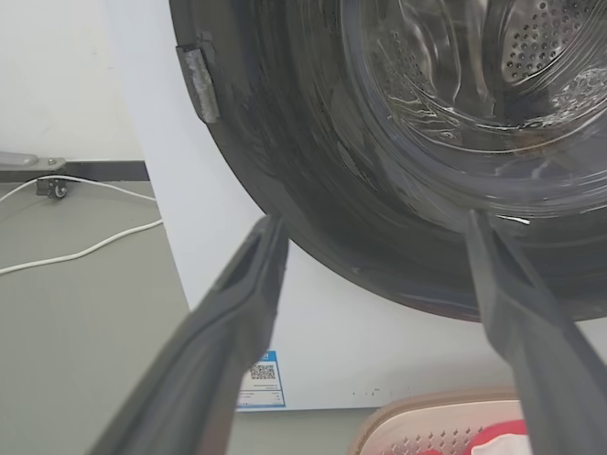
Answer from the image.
- Camera-to-point 16,454 range? Use a full sentence.
- From where the picture was taken, point 16,454 is about 0.615 m away.
- State how much farther from the camera point 434,143 is than point 153,63. Use a full sentence.
- Seen from the camera, point 434,143 lies further off than point 153,63 by about 0.051 m.
- Point 311,118 or point 95,28, farther from camera? Use a full sentence.
- Seen from the camera, of point 311,118 and point 95,28 the further one is point 95,28.
